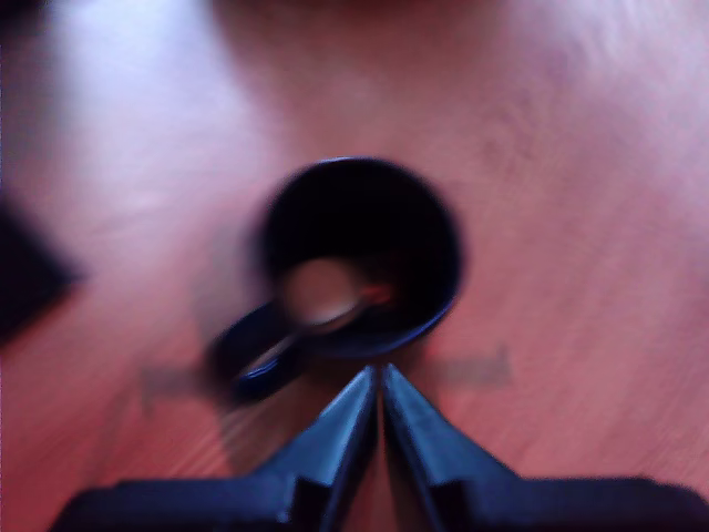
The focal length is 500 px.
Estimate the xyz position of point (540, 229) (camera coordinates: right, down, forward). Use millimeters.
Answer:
(109, -21, 294)

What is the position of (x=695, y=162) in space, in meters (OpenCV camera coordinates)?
(0.212, -0.065, 0.314)

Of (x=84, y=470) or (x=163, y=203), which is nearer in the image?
(x=84, y=470)

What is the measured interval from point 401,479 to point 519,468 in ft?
0.569

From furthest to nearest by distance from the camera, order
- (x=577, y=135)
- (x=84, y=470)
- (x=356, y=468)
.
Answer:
(x=577, y=135) > (x=84, y=470) > (x=356, y=468)

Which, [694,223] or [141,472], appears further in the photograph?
[694,223]

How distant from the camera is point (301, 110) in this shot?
1.063 feet

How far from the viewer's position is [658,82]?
33.7cm

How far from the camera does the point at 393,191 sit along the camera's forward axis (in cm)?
21.2

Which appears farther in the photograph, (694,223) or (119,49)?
(119,49)

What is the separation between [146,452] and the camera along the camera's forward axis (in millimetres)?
246

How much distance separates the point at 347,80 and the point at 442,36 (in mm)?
76

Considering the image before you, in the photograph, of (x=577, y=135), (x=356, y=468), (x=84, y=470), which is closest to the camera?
(x=356, y=468)

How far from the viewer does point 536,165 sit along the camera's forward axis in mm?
311

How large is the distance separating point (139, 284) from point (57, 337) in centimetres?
4.8

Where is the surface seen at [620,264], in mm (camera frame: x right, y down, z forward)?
(152, -1, 287)

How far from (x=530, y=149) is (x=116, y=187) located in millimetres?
252

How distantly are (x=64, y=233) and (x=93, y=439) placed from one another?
0.118 metres

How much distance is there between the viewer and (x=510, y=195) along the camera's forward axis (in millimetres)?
303

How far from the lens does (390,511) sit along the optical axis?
236 millimetres

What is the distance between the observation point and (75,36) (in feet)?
1.127

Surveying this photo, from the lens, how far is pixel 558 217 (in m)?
0.298

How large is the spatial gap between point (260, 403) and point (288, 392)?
15 millimetres
